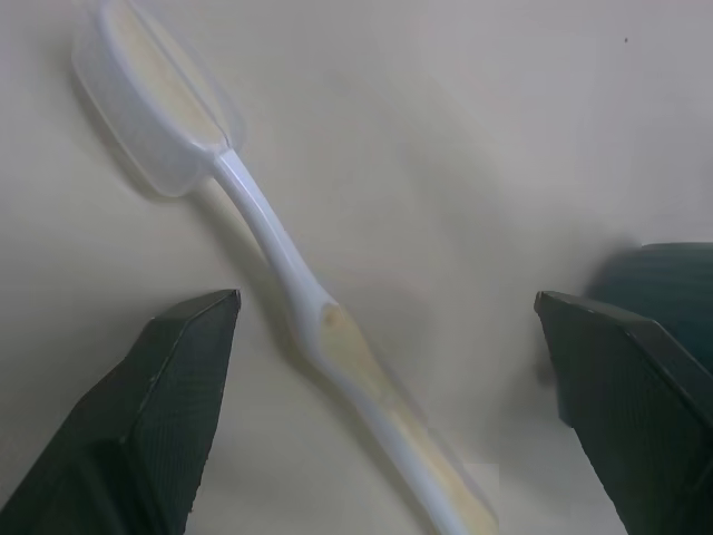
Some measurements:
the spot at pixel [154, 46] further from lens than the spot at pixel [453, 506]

No

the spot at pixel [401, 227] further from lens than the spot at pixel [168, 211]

Yes

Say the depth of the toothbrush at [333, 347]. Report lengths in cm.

Roughly 10.6 cm

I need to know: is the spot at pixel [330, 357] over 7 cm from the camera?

Yes

